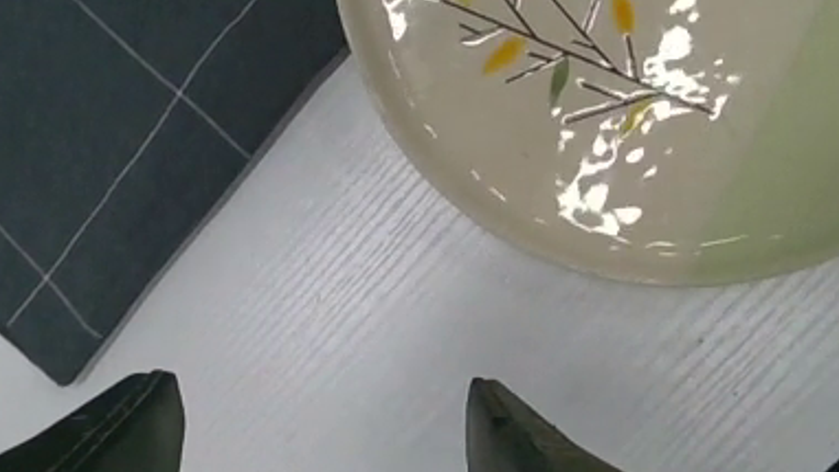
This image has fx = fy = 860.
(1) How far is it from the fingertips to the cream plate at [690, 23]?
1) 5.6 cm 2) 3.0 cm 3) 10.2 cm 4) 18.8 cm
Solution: 4
